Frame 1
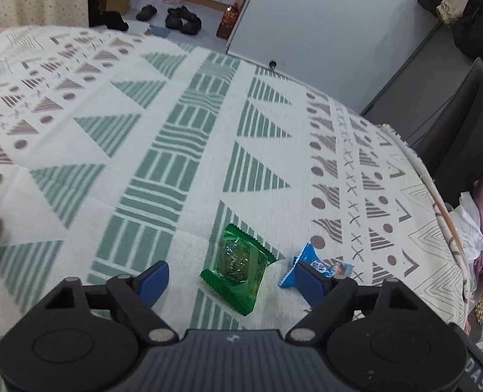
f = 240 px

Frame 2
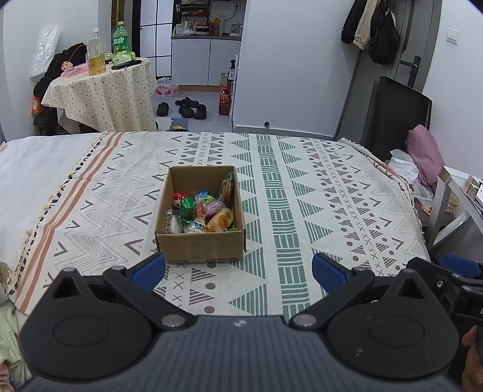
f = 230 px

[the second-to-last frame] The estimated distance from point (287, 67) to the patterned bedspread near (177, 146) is 127 cm.
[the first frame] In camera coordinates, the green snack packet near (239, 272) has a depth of 16 cm.
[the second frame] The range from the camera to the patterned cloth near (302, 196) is 60 cm.
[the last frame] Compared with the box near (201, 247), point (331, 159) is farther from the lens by 39 cm.
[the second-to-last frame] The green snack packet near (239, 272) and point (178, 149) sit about 13 cm from each other.
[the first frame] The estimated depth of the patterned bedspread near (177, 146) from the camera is 23 cm.
